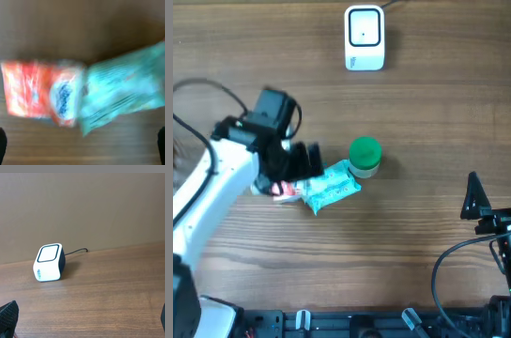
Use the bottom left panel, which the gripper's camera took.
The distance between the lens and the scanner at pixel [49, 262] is 49.1 cm.
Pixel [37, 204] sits 59.3 cm from the camera.
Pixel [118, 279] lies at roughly 42.7 cm from the camera.
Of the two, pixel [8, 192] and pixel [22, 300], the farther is pixel [8, 192].
